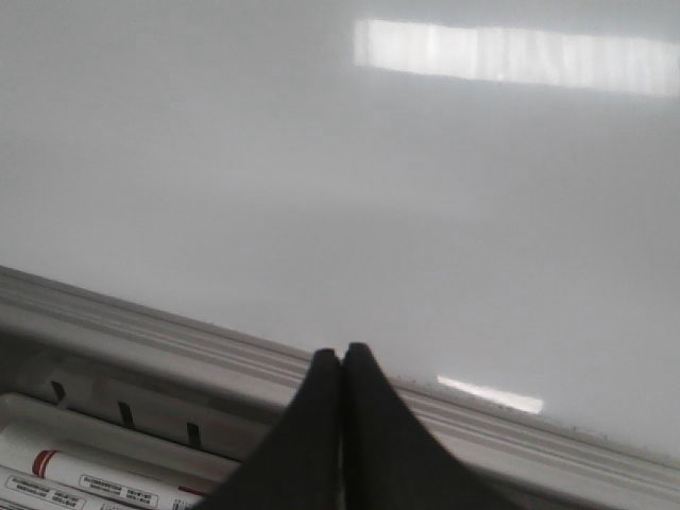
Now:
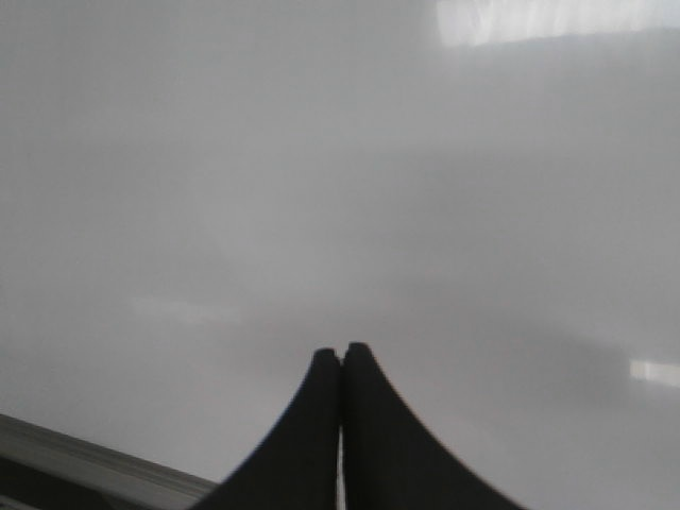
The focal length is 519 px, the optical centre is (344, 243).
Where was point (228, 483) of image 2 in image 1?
on the gripper
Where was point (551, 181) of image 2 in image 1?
out of view
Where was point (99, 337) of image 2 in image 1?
out of view
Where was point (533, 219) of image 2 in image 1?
out of view
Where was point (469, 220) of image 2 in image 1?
out of view
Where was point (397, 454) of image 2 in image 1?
on the gripper
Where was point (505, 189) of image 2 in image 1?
out of view
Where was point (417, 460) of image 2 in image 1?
on the gripper
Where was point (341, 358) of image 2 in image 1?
on the gripper
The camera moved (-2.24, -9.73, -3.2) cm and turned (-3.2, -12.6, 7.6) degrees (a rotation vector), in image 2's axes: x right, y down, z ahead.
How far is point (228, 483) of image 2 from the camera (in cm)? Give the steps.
Match in image 1: it moves with the camera, so can't triangulate
Depth ~ 6.7 cm
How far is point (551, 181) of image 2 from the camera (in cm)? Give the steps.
Match in image 1: out of view, so can't triangulate
Depth ~ 20.1 cm
